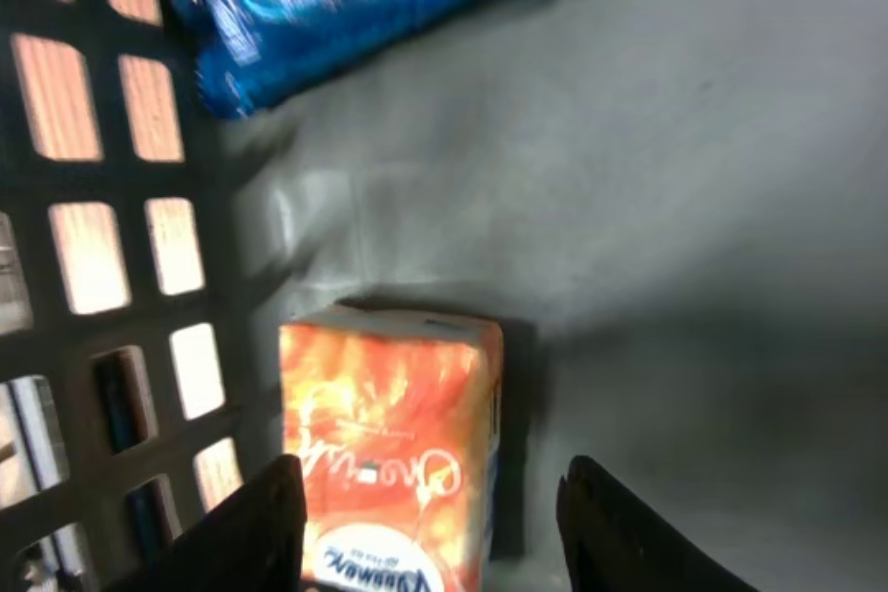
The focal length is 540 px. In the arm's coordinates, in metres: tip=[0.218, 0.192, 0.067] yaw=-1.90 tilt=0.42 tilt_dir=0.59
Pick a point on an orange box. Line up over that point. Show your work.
Orange box: at (388, 372)
Where the gripper would land: (466, 422)
Offset right in the picture ≈ -0.019 m
Offset up in the picture ≈ 0.009 m
Picture right, in the arm's axes = (cos(yaw), sin(yaw)) = (cos(-1.90), sin(-1.90)) = (-0.323, -0.946)
Picture up, in the arm's axes = (-sin(yaw), cos(yaw)) = (0.946, -0.323)
Move = offset right × picture right + offset up × picture up = -0.019 × (-0.323, -0.946) + 0.009 × (0.946, -0.323) = (0.015, 0.015) m
New position = tip + move = (0.218, 0.192) + (0.015, 0.015) = (0.233, 0.207) m
Length of the move = √(0.015² + 0.015²) = 0.021 m
Lined up to begin with (within 0.02 m)? 0.021 ≥ 0.02, so no
